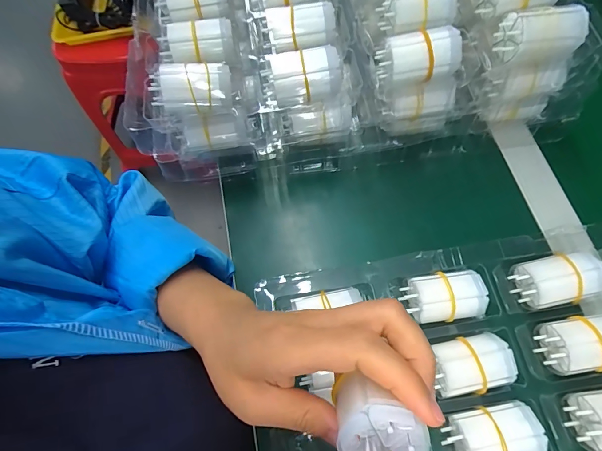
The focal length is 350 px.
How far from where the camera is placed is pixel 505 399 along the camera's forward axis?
10.21 inches

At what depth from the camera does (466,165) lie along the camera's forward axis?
36.9cm

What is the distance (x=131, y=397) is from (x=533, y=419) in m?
0.272

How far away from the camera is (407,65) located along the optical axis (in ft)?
0.911

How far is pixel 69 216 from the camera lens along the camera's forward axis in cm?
23.8

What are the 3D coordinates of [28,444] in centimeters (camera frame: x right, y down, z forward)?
(-12.9, 10.4, 16.6)

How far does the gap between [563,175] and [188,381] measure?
1.390 ft

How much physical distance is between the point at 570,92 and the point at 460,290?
21.0 centimetres

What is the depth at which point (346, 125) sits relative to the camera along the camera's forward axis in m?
0.326

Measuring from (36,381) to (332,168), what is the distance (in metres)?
0.285

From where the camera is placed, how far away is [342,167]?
1.185 feet

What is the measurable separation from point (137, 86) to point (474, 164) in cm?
33.1

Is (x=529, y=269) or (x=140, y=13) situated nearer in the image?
(x=529, y=269)

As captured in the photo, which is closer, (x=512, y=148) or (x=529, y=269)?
(x=529, y=269)

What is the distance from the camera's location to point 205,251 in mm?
275

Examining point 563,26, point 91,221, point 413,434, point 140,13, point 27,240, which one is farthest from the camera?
point 140,13

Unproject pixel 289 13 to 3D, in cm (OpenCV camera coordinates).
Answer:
(-1.0, -17.3, 28.6)

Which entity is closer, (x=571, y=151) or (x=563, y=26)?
(x=563, y=26)

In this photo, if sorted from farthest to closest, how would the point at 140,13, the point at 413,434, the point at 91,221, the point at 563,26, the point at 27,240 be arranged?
the point at 140,13, the point at 563,26, the point at 91,221, the point at 27,240, the point at 413,434

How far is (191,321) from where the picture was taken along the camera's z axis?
0.223 m

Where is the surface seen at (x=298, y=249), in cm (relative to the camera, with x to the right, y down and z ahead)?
(-0.2, 2.3, 33.8)

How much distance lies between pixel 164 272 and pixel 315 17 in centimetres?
23.4

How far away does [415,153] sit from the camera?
0.360m
